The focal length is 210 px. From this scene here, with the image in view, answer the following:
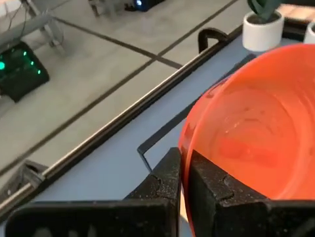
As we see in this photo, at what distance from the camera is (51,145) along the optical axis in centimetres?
177.1

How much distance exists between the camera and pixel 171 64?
218.3 cm

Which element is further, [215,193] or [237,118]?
[237,118]

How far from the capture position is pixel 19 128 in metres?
2.06

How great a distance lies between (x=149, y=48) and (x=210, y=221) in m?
2.56

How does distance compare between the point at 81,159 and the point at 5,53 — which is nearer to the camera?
the point at 81,159

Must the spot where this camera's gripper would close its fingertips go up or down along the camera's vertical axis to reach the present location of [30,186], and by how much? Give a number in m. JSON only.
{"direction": "down", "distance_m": 0.121}

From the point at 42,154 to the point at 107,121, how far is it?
577mm

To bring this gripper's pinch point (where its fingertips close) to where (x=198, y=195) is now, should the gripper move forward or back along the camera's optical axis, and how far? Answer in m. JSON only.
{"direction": "back", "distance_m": 0.033}

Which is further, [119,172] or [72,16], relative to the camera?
[72,16]

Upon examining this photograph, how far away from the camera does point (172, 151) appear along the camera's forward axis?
0.330 ft

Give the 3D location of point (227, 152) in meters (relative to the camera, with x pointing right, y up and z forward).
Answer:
(0.049, -0.024, 0.146)

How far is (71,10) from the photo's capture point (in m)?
4.17

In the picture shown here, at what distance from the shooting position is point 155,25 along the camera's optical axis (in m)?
2.90

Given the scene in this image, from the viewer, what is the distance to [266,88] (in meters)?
0.14

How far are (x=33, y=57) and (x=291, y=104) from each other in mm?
2738

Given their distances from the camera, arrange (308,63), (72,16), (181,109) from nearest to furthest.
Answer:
(308,63), (181,109), (72,16)

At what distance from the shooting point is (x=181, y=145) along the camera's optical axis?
0.353 ft

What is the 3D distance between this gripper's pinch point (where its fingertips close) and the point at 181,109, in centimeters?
40.5

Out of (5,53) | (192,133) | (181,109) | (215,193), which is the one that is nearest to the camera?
(215,193)

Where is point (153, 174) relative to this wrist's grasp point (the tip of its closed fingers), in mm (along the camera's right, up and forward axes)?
(-14, 0, -34)

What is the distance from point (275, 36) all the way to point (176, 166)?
624mm

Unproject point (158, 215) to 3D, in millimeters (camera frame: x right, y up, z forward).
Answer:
(0, -16, 35)

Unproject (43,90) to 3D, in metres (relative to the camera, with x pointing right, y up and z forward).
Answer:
(-1.297, 0.324, 2.431)

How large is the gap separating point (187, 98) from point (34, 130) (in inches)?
74.39

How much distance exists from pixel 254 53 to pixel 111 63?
2.08m

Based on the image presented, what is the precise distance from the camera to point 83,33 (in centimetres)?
326.1
